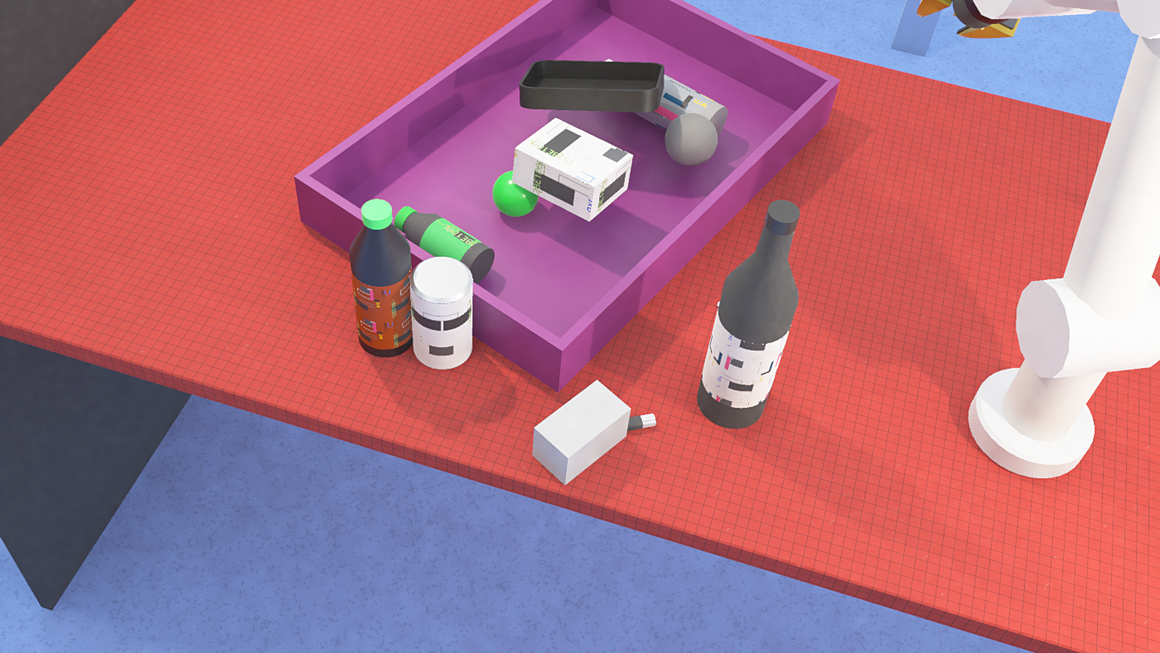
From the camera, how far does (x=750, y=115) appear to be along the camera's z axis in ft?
5.517

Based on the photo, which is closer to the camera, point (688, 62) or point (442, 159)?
point (442, 159)

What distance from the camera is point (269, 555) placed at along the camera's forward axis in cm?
209.5

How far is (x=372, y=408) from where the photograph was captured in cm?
133.5

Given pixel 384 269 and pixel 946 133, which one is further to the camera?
pixel 946 133

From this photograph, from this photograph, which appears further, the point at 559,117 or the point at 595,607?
the point at 595,607

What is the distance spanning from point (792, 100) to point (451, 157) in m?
0.477

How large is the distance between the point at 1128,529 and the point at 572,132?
30.08 inches

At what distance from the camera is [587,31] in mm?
1773

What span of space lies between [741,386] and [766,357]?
0.051 metres

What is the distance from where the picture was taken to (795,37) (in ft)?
10.206

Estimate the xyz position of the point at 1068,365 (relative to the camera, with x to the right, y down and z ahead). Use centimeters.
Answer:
(47.3, 3.8, 119.2)

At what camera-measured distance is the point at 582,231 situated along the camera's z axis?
152.0cm

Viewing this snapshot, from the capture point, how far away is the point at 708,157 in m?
1.550

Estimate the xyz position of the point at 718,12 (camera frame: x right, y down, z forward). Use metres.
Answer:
(0.356, -0.807, 3.156)

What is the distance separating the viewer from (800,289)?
1489mm

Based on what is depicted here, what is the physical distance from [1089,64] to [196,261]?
2.492 meters
